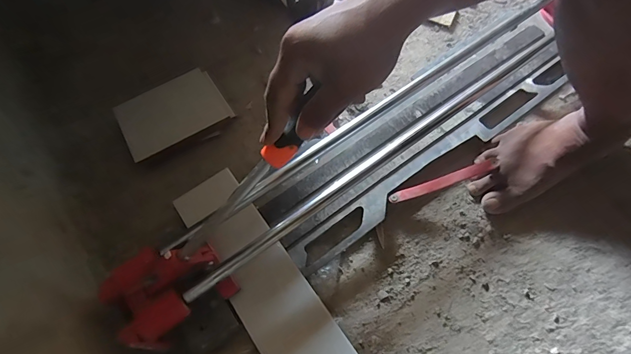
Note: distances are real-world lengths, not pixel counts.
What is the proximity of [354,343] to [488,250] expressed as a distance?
20.2 cm

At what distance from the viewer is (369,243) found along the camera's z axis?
45.4cm

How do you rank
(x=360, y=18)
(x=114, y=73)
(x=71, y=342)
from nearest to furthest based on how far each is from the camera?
(x=360, y=18) < (x=71, y=342) < (x=114, y=73)

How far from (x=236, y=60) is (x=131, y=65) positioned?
0.703 ft

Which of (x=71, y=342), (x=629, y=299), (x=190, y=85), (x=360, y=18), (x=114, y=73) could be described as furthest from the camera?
(x=114, y=73)

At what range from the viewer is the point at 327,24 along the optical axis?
9.53 inches

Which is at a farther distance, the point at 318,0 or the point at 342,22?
the point at 318,0

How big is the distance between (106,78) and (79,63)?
0.156 feet

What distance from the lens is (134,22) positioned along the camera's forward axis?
68.3 centimetres

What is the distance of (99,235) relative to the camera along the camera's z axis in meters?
0.47

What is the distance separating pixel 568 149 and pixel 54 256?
1.910ft

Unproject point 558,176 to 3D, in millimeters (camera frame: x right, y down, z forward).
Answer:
(308, -1, 452)

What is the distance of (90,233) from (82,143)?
0.15 metres

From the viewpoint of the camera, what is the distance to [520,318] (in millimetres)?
411

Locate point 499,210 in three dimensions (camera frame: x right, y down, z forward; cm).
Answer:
(23.8, 4.4, 46.0)

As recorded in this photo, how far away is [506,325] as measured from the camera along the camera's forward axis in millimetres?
408

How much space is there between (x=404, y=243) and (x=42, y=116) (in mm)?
544

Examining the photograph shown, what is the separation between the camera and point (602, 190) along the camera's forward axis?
0.47 meters

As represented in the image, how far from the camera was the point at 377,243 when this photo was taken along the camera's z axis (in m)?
0.45

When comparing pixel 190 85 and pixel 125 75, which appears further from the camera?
pixel 125 75

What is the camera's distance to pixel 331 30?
9.42 inches

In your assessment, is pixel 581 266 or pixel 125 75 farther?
pixel 125 75

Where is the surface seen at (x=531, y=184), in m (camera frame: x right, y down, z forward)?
(0.270, 0.010, 0.447)
